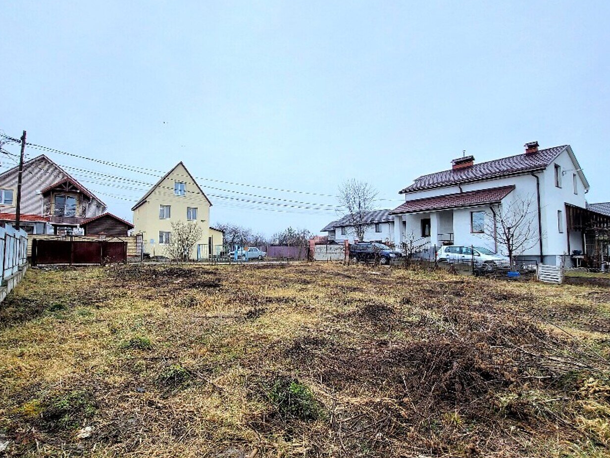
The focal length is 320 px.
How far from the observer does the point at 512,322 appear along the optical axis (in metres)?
5.57

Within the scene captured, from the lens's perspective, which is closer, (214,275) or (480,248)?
(214,275)

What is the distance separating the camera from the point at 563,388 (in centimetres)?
319

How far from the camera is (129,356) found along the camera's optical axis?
3798 mm

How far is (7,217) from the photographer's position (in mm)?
25474

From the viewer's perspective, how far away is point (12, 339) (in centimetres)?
421

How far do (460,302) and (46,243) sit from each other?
19.8 metres

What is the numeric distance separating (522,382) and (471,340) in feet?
3.84

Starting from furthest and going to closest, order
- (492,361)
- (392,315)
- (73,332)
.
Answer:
(392,315)
(73,332)
(492,361)

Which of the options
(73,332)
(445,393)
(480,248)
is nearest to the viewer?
(445,393)

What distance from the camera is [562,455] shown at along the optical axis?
2.23 meters

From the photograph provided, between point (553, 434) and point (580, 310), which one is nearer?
point (553, 434)

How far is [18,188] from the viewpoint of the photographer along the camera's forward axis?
51.3 feet

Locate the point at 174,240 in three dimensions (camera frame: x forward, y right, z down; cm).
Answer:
(3000, -1263, 123)

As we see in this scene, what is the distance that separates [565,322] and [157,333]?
7.14 metres

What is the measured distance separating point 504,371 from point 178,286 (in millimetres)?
9201

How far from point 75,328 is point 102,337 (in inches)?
29.5

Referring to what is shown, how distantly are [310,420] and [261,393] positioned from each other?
0.59 meters

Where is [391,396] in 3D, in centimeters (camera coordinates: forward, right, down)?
(300, 80, 159)

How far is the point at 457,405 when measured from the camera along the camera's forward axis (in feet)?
9.37

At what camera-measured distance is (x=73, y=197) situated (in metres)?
29.6

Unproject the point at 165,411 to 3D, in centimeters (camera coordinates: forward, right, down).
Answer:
(259, -119, 155)
